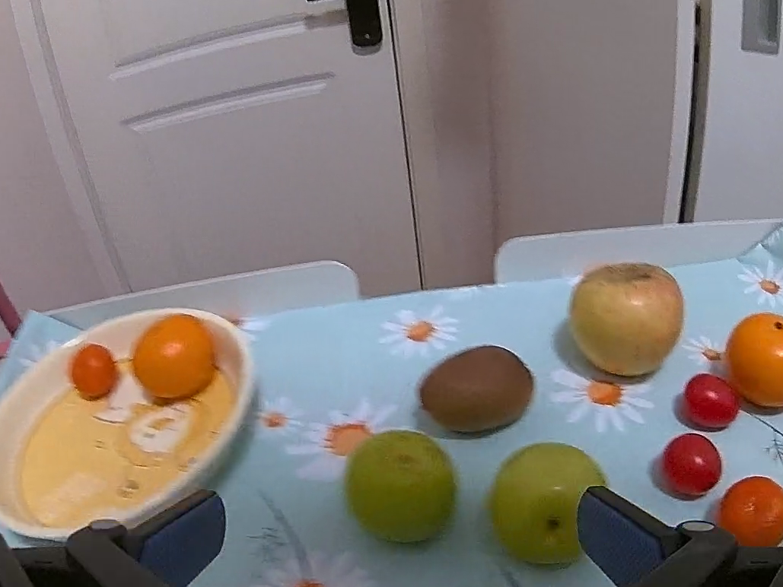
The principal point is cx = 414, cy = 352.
x, y, z in cm of the green apple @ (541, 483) relative to the camera (x right, y down, z forward)? -> (5.6, 4.8, 22.2)
in camera coordinates (x right, y down, z forward), what is the position of the kiwi? use cm. -> (3.7, 1.3, 29.3)
